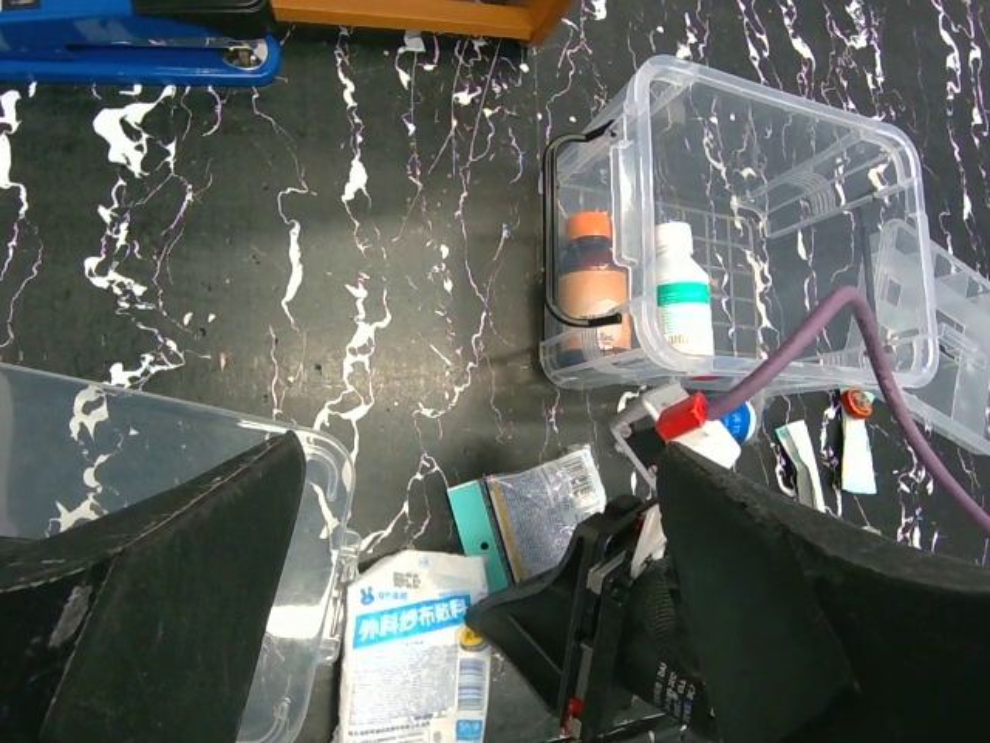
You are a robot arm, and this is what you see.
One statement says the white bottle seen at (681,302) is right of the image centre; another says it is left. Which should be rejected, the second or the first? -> the second
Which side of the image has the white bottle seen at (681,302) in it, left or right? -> right
